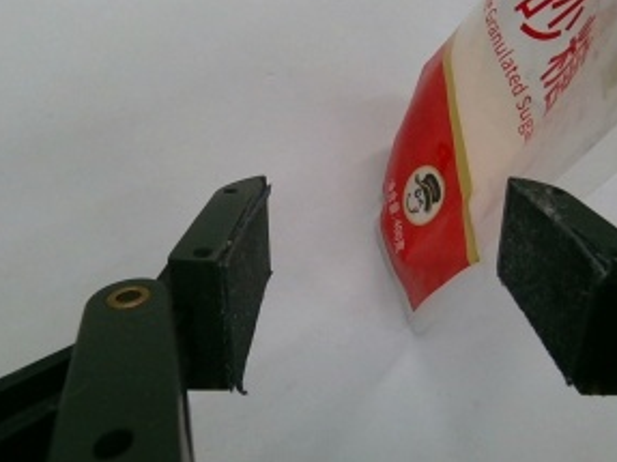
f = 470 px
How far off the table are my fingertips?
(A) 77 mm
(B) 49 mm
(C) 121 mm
A
